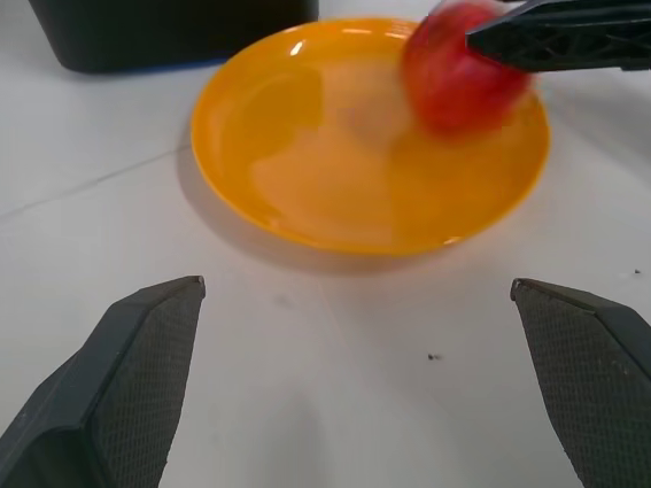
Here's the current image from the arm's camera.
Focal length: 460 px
### camera to pixel (408, 276) distance pls
Answer in metres. Answer in a sentence.
Seen from the camera, pixel (408, 276) lies at a depth of 0.215 meters.

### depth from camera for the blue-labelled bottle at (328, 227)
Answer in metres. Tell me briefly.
This photo doesn't show any blue-labelled bottle.

### Locate a plate and estimate the distance from the camera (metres).
(296, 196), 0.242 meters

